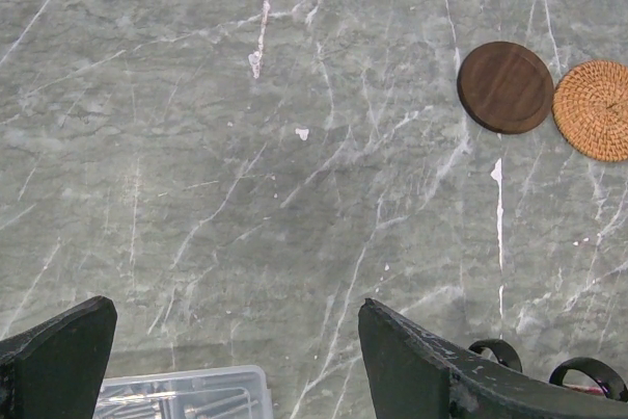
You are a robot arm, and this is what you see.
How far forward of the tool tip is the brown wooden coaster located at <504, 80>, along the tool axis? Round it. 0.30m
How far is the brown wooden coaster located at <504, 80> laterally from where the fingertips are? Round it. 0.24m right
